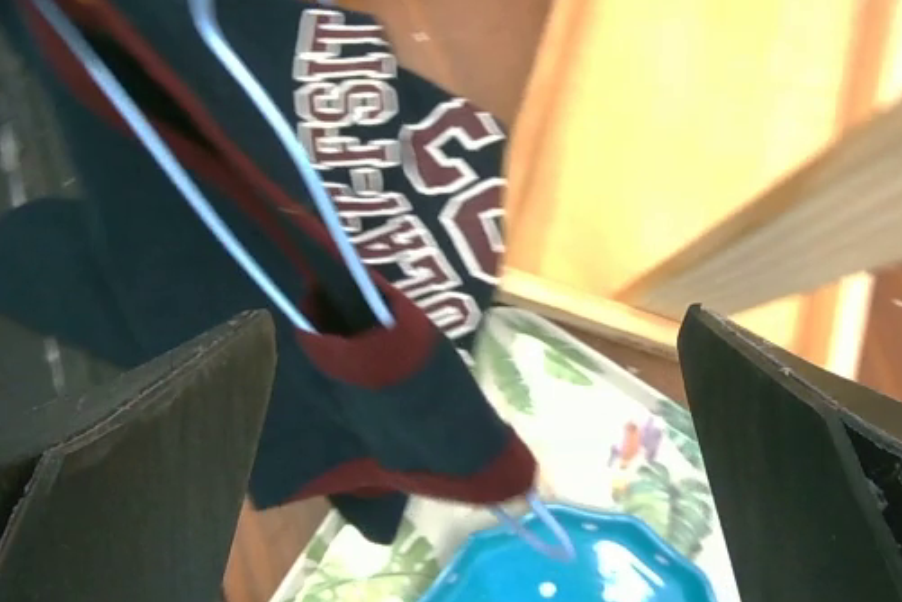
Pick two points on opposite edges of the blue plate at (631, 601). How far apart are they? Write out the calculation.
Physical size: about 15.6 cm
Edges: (436, 582), (706, 582)
Apparent size = 706 - 436 = 270 px
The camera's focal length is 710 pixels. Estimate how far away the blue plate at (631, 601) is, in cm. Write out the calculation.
Depth = focal length * physical size / apparent size = 710 * 15.6 / 270 = 41.0 cm
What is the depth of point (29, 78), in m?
0.487
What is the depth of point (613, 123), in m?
0.498
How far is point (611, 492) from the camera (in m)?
0.441
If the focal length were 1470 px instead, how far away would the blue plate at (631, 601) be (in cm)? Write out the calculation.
Depth = focal length * physical size / apparent size = 1470 * 15.6 / 270 = 84.9 cm
